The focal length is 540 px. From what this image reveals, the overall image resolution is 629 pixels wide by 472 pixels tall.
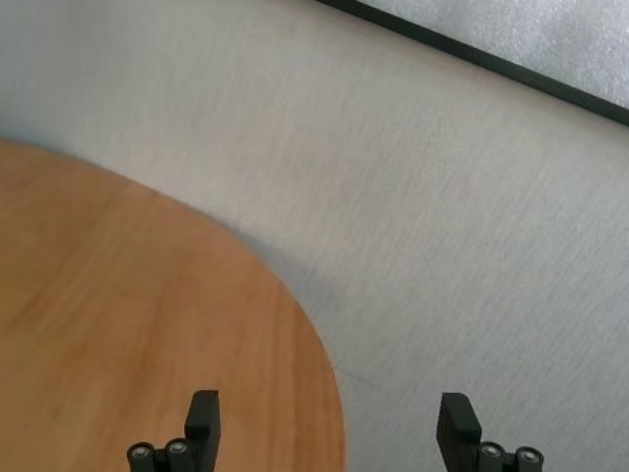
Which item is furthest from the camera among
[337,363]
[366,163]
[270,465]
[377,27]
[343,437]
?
[337,363]

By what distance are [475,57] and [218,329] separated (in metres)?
0.301

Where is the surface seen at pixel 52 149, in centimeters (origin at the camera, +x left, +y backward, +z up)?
(29.7, -60.2, 9.8)

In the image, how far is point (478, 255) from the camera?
537 mm

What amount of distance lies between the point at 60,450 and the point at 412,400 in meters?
0.422

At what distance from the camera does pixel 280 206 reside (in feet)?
1.856

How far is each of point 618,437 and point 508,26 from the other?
433mm

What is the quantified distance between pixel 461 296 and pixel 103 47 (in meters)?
0.447

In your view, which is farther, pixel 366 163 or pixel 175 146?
pixel 175 146

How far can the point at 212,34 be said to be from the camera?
1.714ft

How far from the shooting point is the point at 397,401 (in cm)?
61.3

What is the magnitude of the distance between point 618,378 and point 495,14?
0.375 meters

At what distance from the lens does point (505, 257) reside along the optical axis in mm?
530

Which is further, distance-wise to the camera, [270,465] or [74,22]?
[74,22]

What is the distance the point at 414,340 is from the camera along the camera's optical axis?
1.913ft

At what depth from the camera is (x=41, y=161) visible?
1.831ft

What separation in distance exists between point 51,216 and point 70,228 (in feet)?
0.078

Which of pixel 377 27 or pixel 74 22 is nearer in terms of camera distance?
pixel 377 27

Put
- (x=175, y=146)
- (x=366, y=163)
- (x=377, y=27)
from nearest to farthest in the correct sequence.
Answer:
(x=377, y=27) < (x=366, y=163) < (x=175, y=146)

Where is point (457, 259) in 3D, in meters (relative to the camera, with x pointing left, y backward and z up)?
(-0.143, -0.543, -0.024)

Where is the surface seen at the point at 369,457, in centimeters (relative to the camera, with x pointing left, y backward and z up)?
(-6.7, -64.8, -27.2)

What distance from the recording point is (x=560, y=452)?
58.8 centimetres

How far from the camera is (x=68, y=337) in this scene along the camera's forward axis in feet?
1.143
